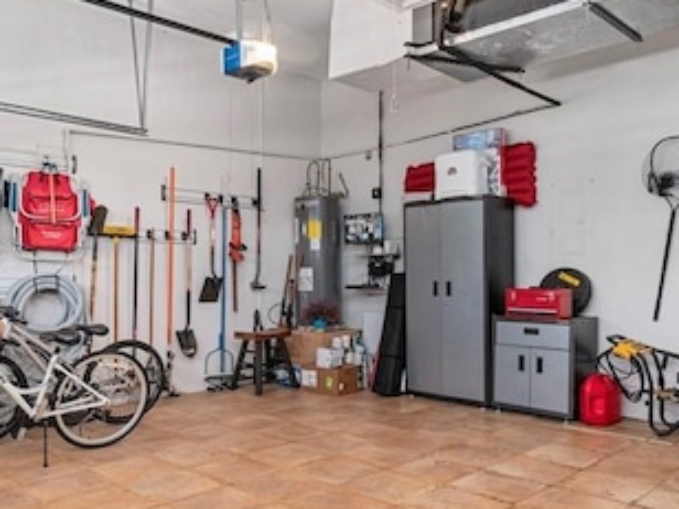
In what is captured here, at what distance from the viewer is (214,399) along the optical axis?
251 inches

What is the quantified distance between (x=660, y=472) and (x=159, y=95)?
5.66 metres

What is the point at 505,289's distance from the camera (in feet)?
20.4

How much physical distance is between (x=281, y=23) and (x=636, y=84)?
3.43 metres

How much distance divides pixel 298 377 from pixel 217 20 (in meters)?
3.94

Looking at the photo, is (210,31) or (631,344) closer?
(631,344)

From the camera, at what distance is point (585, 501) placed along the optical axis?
3.49 metres

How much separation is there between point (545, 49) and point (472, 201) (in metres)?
1.56

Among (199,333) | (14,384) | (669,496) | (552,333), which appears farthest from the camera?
(199,333)

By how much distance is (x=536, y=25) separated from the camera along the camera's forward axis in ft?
15.3

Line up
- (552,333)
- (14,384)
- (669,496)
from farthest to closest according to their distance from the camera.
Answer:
(552,333) → (14,384) → (669,496)

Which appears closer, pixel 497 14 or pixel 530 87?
pixel 497 14

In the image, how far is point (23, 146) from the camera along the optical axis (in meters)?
5.67

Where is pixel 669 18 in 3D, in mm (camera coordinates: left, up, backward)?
(-2355, 1688, -4601)

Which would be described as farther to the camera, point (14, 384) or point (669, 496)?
point (14, 384)

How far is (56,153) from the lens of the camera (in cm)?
589

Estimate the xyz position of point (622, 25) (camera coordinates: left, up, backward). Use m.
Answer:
(-2.08, 1.68, -4.71)

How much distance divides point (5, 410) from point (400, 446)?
314 cm

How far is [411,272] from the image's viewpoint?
21.8 ft

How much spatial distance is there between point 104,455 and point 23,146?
2977mm

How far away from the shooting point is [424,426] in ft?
17.4

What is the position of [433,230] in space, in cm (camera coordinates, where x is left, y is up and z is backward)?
(-95, 24, -644)

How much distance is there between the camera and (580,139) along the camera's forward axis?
19.8ft
